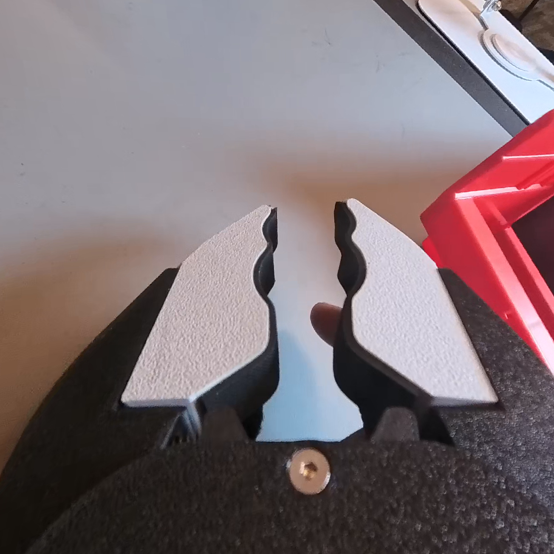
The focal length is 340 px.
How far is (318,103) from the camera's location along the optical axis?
0.23 meters

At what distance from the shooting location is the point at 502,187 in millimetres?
163

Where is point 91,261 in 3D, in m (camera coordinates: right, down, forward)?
(-0.079, -0.009, 0.158)

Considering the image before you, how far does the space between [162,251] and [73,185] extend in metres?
0.05

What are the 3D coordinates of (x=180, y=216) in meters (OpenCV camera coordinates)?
(-0.047, -0.033, 0.176)

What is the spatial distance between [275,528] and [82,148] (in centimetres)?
18.6

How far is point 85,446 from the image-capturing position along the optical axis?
6.4 centimetres

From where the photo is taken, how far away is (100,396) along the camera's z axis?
0.07 m

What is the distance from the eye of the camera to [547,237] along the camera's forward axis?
0.21 metres

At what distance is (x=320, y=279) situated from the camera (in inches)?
7.25

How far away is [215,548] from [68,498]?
0.03 metres

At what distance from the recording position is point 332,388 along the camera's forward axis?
166mm

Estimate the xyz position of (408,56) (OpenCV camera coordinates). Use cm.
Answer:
(12.8, -21.5, 29.4)

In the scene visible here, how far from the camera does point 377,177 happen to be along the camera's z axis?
0.22m

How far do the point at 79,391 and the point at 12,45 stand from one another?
213 millimetres

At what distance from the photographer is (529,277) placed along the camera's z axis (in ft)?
0.66
